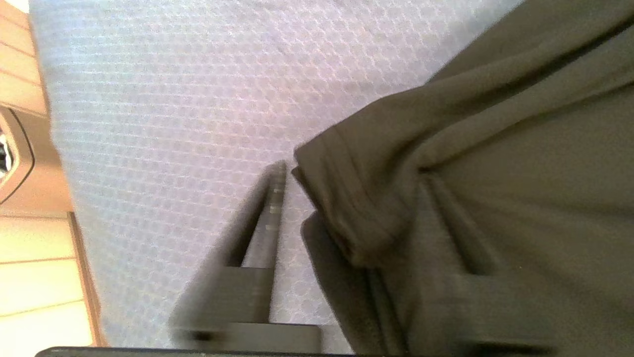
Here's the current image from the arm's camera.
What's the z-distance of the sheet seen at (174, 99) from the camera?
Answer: 8.2 inches
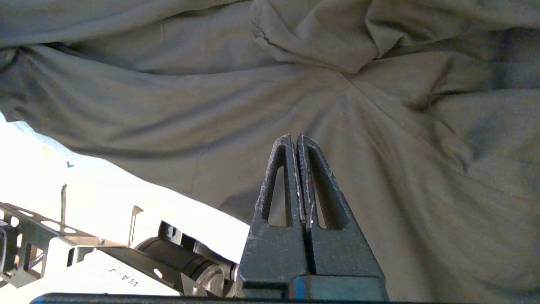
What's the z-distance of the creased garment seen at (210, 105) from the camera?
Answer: 10.0 inches
